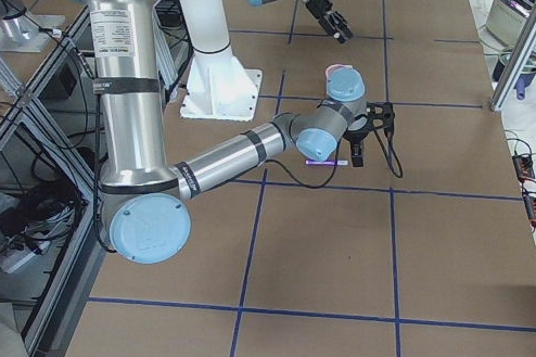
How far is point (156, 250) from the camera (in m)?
0.63
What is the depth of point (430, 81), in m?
1.53
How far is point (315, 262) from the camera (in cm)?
109.8
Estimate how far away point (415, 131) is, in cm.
138.6
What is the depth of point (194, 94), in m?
1.46
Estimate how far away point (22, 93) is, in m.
1.55
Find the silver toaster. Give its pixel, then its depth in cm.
(511, 7), 175.2 cm
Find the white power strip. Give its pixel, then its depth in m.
(8, 264), 1.868 m
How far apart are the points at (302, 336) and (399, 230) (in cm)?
40.9
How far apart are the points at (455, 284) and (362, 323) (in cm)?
27.2
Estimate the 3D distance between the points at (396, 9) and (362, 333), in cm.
149.5
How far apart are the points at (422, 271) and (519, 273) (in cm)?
25.9
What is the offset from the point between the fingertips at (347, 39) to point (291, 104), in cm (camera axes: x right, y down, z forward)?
-19.8, 19.8, 9.9
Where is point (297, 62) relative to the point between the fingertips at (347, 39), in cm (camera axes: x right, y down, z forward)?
-18.0, -0.4, 24.1
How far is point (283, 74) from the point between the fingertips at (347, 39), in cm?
31.3
